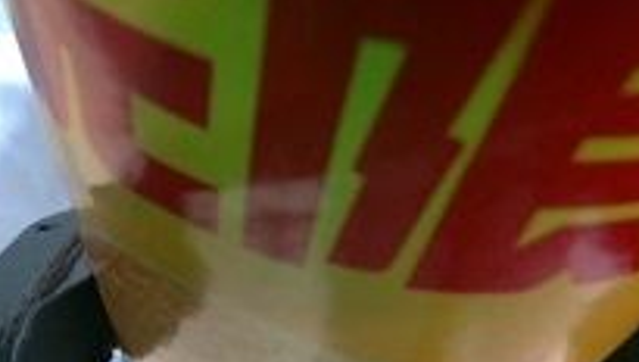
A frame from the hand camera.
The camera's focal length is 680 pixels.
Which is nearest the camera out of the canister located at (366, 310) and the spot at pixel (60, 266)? canister located at (366, 310)
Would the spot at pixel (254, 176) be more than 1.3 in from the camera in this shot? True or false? true
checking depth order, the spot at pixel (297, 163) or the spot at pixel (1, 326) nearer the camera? spot at pixel (297, 163)
